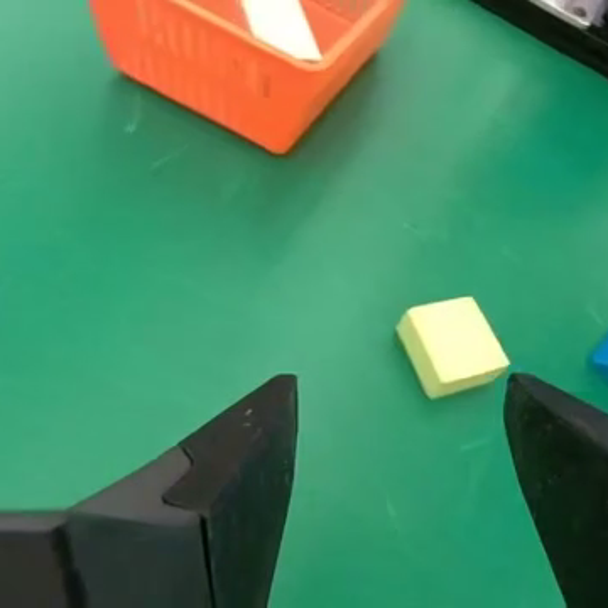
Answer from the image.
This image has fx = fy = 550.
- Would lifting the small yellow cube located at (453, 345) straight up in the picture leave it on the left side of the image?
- no
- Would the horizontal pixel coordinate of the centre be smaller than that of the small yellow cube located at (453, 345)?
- yes
